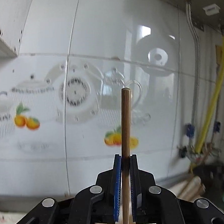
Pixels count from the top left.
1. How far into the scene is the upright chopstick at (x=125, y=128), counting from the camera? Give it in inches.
Estimated at 4.5in.
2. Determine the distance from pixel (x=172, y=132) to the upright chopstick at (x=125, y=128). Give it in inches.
15.6in or so.
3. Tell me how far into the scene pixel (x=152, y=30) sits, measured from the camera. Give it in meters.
It's about 0.400m away.
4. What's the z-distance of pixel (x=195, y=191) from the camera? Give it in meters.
0.499m, roughly.
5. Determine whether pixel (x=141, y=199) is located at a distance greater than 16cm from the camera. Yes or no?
no
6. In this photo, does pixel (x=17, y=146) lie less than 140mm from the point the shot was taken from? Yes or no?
no
